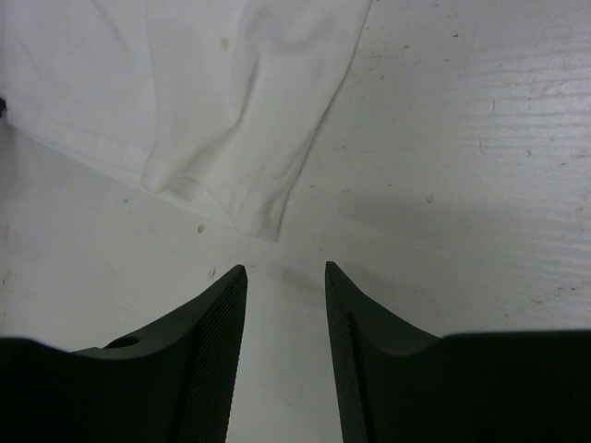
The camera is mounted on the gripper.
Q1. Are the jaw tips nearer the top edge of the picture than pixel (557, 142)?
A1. No.

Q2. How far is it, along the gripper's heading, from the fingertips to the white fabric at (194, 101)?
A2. 4.2 in.

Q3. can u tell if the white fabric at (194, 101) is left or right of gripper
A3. Going by the photo, left.

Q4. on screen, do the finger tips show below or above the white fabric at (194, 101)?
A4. The finger tips appear below the white fabric at (194, 101) in the image.

